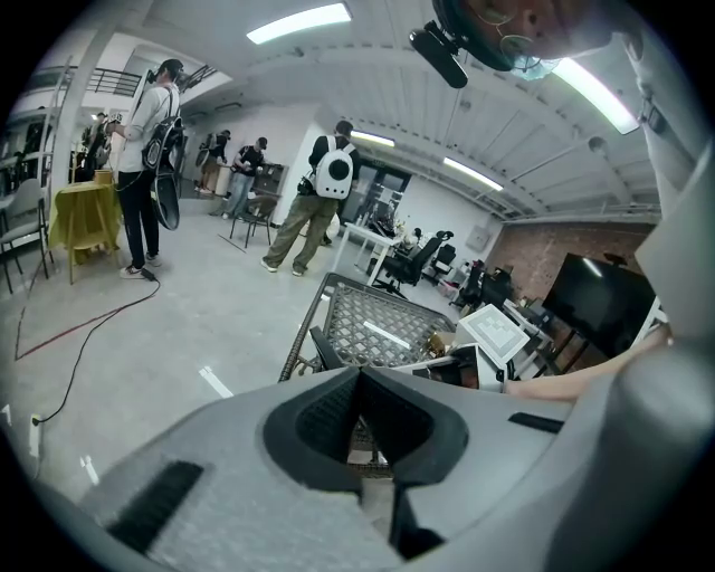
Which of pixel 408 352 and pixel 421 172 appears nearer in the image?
pixel 408 352

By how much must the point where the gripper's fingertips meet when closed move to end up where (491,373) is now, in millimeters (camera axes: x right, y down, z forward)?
(113, 28, 5)

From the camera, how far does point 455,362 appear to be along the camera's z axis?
14.3 cm

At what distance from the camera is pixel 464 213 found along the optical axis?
372.3 cm

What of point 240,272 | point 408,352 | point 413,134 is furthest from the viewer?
point 413,134

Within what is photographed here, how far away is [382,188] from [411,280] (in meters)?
3.316

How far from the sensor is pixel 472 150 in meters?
2.089

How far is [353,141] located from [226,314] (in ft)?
14.869

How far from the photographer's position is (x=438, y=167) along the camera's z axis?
3077 mm

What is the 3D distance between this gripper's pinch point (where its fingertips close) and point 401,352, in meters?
0.355

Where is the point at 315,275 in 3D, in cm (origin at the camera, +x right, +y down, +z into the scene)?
(-49.2, -9.1, 206.2)

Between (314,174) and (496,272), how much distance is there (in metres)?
2.254

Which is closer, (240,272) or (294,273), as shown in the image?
(240,272)

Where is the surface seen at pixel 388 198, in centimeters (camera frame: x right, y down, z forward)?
(90.6, -230.9, 427.2)

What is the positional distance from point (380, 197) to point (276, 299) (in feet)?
13.488

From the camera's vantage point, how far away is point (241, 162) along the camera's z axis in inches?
89.03

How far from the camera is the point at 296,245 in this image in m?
2.763

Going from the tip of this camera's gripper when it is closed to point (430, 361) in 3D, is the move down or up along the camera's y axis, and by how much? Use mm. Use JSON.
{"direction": "down", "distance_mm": 23}

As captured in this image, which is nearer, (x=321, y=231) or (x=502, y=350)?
(x=502, y=350)

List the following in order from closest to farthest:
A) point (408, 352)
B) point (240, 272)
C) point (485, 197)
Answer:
point (408, 352), point (240, 272), point (485, 197)

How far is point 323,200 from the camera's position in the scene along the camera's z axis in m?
1.522

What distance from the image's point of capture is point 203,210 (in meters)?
2.329

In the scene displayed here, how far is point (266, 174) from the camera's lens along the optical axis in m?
2.860

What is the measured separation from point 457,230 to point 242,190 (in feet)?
16.202

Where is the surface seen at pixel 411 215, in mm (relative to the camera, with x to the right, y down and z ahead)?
(1492, -1786, 4139)

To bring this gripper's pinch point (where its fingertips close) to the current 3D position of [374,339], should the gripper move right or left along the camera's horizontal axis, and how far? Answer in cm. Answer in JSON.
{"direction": "right", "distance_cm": 4.4}

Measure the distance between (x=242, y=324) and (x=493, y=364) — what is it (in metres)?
1.275
